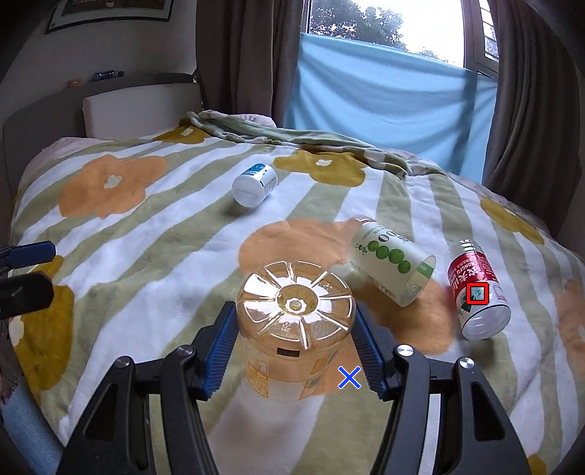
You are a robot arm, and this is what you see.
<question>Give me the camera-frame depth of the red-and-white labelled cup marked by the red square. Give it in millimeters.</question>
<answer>Roughly 169 mm from the viewpoint.</answer>
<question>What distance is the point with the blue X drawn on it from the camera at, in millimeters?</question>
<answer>Somewhere near 156 mm.</answer>
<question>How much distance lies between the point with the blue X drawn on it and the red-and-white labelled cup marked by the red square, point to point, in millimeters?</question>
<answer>roughly 156 mm</answer>
